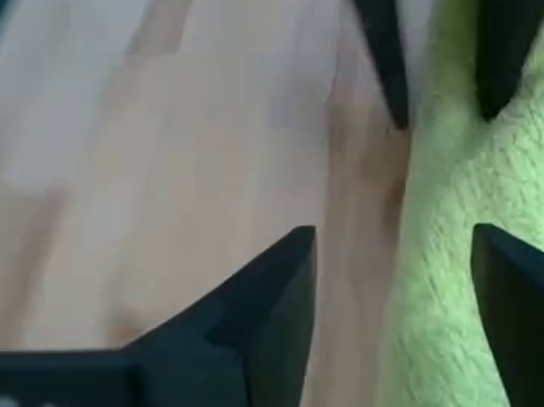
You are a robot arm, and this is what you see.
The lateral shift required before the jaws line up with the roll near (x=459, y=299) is 2.2 centimeters to the right.
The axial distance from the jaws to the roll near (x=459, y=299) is 2.8 centimeters.
